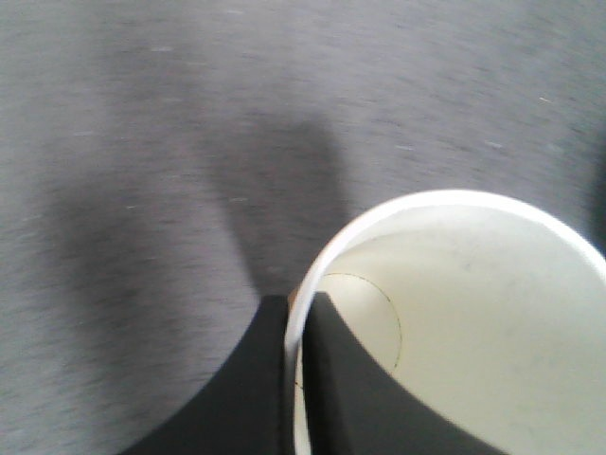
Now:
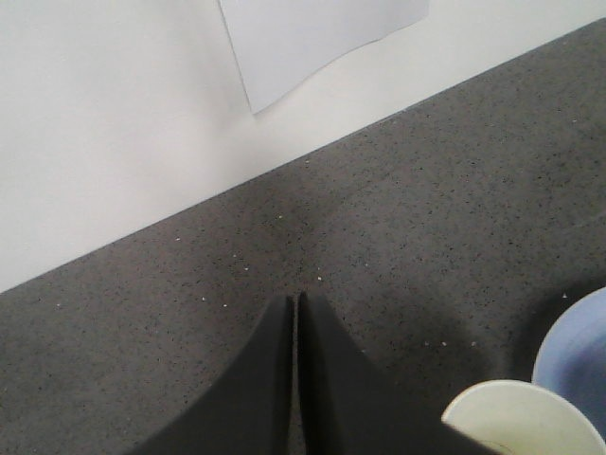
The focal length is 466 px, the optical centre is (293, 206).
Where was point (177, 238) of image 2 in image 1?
out of view
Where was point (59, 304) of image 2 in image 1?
out of view
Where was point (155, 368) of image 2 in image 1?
[67, 152]
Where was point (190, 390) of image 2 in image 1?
[130, 187]
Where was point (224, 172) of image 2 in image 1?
out of view
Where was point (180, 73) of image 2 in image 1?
out of view
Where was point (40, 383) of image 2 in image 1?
out of view
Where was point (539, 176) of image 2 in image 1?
out of view
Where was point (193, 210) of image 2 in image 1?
out of view
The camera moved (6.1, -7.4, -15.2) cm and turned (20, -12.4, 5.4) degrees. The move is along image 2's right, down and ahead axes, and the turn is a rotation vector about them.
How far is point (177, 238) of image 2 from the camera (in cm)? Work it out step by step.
Same point in image 1: out of view, so can't triangulate
Estimated depth ≈ 51.5 cm
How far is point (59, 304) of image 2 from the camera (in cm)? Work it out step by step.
Same point in image 1: out of view, so can't triangulate
Estimated depth ≈ 49.6 cm
